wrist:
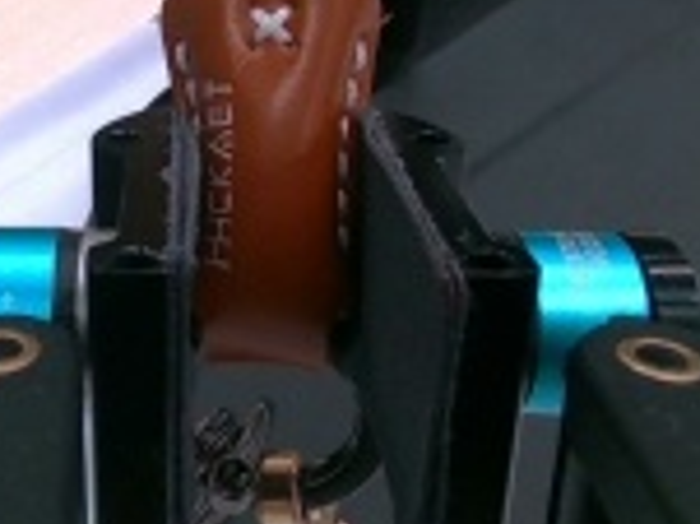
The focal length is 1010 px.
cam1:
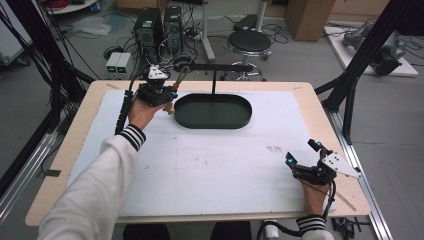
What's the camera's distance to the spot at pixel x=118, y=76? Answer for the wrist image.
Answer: 312 millimeters
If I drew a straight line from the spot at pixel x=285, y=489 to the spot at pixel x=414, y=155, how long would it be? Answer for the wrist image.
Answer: 36 millimeters
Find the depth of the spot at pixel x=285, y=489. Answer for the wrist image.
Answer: 102 millimeters
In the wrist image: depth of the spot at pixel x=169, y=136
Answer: 83 millimeters
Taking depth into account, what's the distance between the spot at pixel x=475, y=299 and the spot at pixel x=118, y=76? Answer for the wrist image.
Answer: 257 millimeters
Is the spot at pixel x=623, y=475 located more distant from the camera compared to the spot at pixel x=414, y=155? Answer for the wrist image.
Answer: No
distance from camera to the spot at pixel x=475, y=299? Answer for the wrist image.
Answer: 77 millimeters
